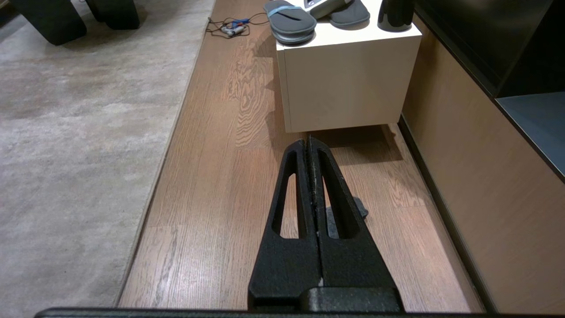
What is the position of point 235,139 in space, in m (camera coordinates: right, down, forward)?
(-0.182, -0.062, 1.096)

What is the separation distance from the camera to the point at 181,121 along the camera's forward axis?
47.18 inches

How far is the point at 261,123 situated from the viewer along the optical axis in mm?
1149

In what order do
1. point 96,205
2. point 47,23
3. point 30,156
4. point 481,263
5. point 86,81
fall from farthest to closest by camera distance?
point 47,23 → point 86,81 → point 30,156 → point 96,205 → point 481,263

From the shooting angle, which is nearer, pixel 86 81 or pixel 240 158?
pixel 240 158

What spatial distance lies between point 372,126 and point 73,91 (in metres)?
1.434

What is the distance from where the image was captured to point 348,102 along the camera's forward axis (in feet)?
2.845

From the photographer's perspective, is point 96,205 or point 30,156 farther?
point 30,156

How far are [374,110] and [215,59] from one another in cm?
97.5

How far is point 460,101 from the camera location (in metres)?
0.680

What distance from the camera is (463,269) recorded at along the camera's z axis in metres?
0.708

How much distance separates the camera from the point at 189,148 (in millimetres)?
1086

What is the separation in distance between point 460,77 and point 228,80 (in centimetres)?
100.3

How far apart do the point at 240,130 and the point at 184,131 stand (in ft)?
0.752

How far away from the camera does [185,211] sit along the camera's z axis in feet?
2.934

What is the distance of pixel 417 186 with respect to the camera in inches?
35.14

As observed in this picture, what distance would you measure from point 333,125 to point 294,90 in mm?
191

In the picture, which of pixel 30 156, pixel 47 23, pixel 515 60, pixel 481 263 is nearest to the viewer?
pixel 515 60

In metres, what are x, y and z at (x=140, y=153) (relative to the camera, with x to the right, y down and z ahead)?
(-0.541, -0.010, 1.081)

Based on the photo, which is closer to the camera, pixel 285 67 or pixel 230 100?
pixel 285 67

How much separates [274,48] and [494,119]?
3.957 ft

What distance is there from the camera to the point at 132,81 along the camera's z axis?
1429 mm

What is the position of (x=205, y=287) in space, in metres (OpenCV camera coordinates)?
(-0.201, 0.341, 0.732)
